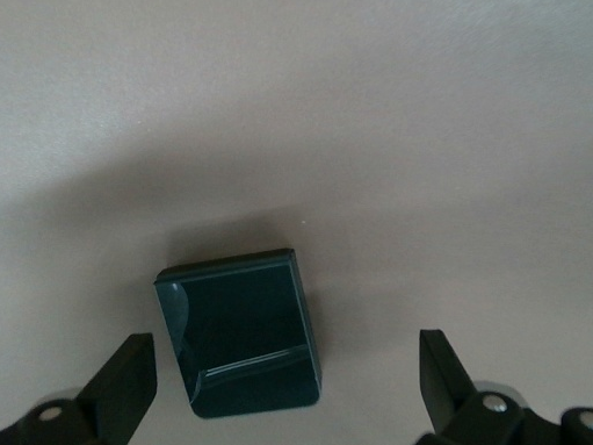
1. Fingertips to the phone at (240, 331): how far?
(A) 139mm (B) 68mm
(B) 68mm
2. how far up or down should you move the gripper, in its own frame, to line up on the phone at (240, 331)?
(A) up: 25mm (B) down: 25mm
(B) down: 25mm
